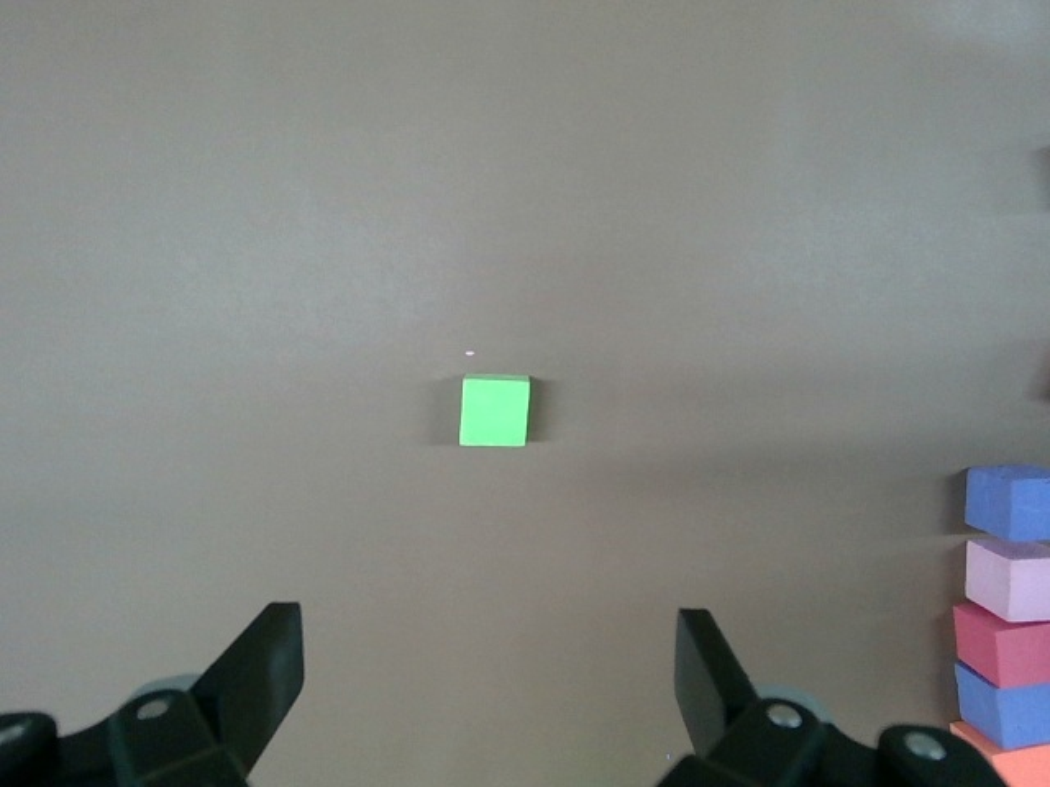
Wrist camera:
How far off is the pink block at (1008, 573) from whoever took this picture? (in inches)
24.0
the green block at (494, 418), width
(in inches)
2.3
